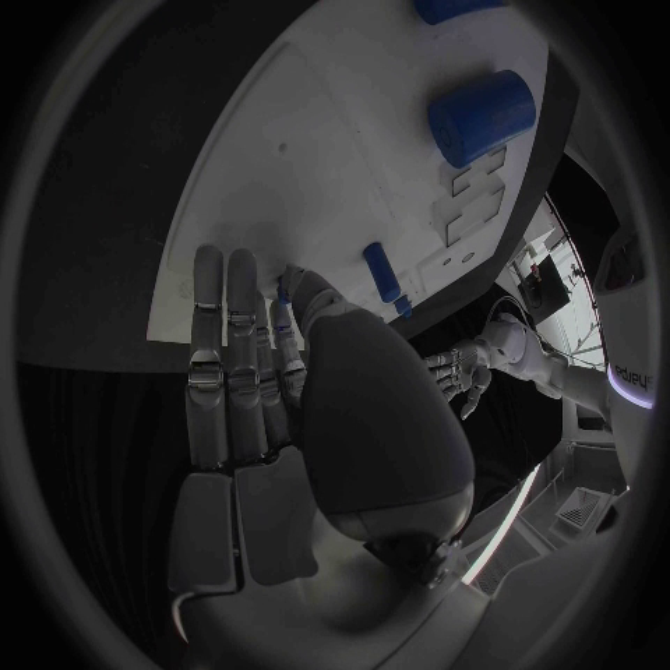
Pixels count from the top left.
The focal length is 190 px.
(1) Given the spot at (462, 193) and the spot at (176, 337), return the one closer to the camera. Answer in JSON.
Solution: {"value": "spot at (462, 193)"}
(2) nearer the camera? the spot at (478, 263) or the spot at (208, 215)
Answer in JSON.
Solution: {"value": "spot at (208, 215)"}
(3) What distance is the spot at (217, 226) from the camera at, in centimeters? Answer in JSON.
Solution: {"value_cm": 8.3}
